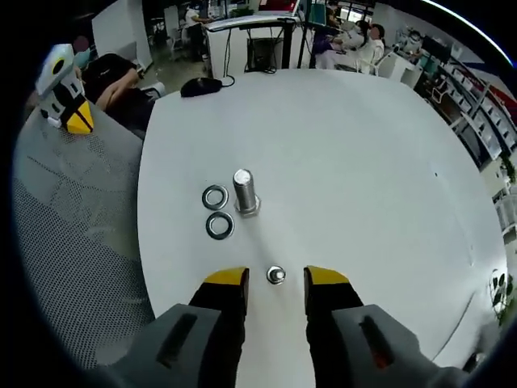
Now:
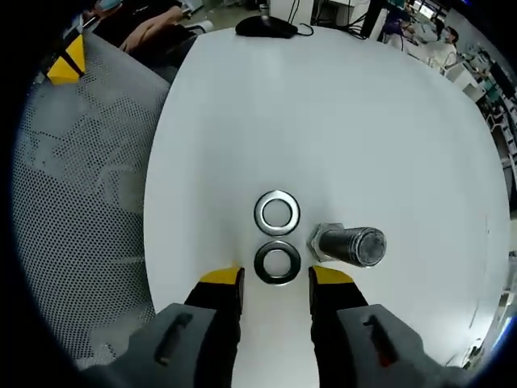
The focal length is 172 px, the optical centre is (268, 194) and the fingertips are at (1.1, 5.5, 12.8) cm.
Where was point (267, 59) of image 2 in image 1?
[208, 111]
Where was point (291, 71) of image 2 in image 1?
[230, 114]
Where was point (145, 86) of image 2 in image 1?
[124, 143]
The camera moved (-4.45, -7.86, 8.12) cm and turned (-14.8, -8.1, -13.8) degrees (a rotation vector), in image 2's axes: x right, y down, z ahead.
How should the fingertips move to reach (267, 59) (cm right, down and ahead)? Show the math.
In image 1: (208, 111)
Lens distortion: too large to triangulate
Depth ≈ 18.5 cm
Right of the camera ≈ -0.1 cm
Down from the camera ≈ -18.9 cm
Offset = (right, down, depth) − fingertips = (-0.1, -18.9, 18.5) − (1.1, 5.5, 12.8) = (-1.2, -24.4, 5.7) cm
If I closed now, would that point be between the fingertips? no
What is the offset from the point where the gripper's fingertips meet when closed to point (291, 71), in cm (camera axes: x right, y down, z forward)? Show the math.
In image 1: (230, 114)
Lens distortion: too large to triangulate
Depth ≈ 17.7 cm
Right of the camera ≈ 2.9 cm
Down from the camera ≈ -15.8 cm
Offset = (right, down, depth) − fingertips = (2.9, -15.8, 17.7) − (1.1, 5.5, 12.8) = (1.8, -21.3, 4.9) cm
If I closed now, would that point be between the fingertips? no
